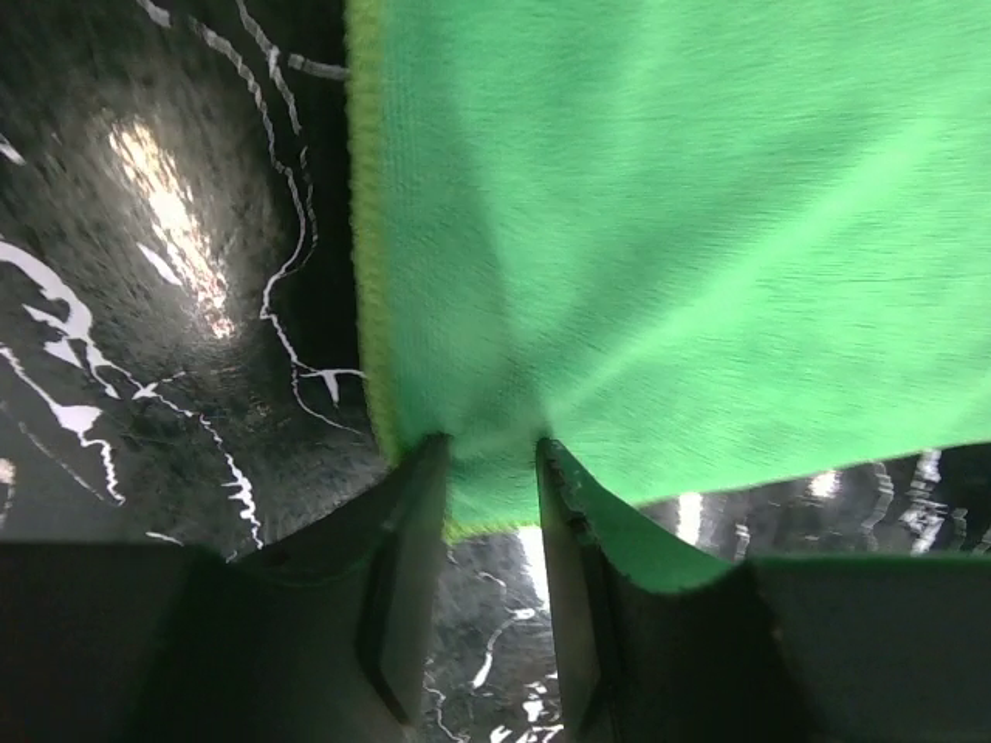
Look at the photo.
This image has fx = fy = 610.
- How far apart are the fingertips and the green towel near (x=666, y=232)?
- 2.6 inches in a straight line.
